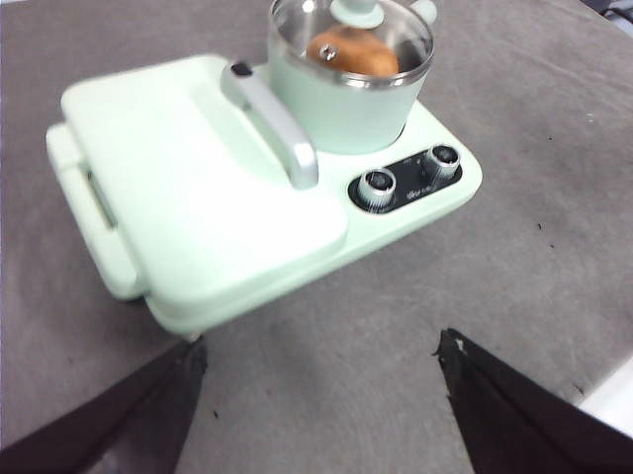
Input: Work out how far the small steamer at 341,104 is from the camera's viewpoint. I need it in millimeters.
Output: approximately 395 mm
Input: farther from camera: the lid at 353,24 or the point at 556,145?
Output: the point at 556,145
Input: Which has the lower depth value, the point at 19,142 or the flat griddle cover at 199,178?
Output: the flat griddle cover at 199,178
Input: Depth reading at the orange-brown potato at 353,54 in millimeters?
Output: approximately 417 mm
